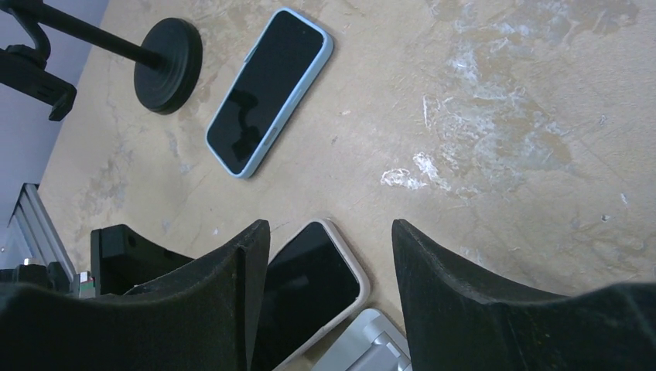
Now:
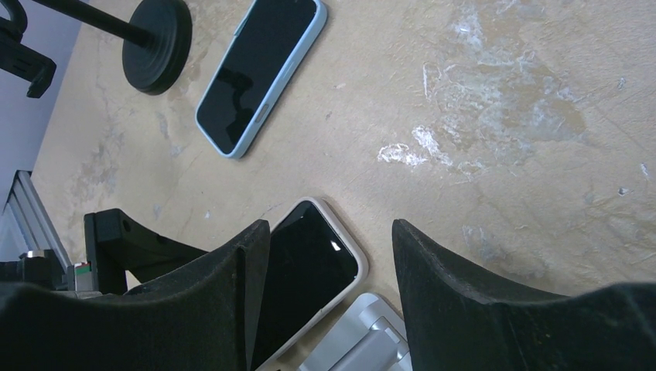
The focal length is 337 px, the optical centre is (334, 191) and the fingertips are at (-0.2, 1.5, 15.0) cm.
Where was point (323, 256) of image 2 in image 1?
[328, 275]
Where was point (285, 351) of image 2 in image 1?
[291, 361]
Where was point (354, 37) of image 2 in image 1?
[359, 68]
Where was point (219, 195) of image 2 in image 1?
[227, 212]
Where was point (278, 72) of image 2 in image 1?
[287, 98]
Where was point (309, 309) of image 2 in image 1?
[315, 324]
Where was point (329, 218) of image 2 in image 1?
[335, 238]
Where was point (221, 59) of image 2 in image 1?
[231, 84]
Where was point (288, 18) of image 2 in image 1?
[296, 48]
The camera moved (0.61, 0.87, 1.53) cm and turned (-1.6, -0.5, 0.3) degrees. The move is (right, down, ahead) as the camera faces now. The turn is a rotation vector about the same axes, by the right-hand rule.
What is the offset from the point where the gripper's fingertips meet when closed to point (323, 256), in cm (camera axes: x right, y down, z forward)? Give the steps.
In image 1: (328, 275)
Lens distortion: small
With the camera's turn undone = (328, 275) rotated by (1.6, 0.5, -0.3) degrees = (331, 265)
Parallax in y = 265 - 256 = 9 px, too small to triangulate
Depth by eye ~ 23.9 cm
Right of the camera = (x - centre x) * depth / focal length = (323 - 334) * 23.9 / 337 = -0.8 cm
Down from the camera = (y - centre y) * depth / focal length = (256 - 191) * 23.9 / 337 = 4.6 cm
From the fingertips = (right, down, depth) - fingertips = (-0.8, 4.6, 23.9) - (-0.2, 1.5, 15.0) = (-0.6, 3.1, 8.9) cm
Between the fingers? no
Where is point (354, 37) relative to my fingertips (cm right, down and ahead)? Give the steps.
In image 1: (359, 68)
Lens distortion: small
With the camera's turn undone = (359, 68) rotated by (1.6, 0.5, -0.3) degrees = (362, 57)
Parallax in y = 57 - 37 = 20 px
Pixels from centre = 57 - 191 = -134 px
Depth = (focal length * move down - pixels from centre * move ahead) / parallax = (337 * 0.87 - (-134) * 1.53) / 20 = (293.19 - (-205.02)) / 20 = 498.21 / 20 = 24.9 cm
Right of the camera = (x - centre x) * depth / focal length = (354 - 334) * 24.9 / 337 = 1.5 cm
Down from the camera = (y - centre y) * depth / focal length = (37 - 191) * 24.9 / 337 = -11.4 cm
From the fingertips = (right, down, depth) - fingertips = (1.5, -11.4, 24.9) - (-0.2, 1.5, 15.0) = (1.7, -12.9, 9.9) cm
Between the fingers? no
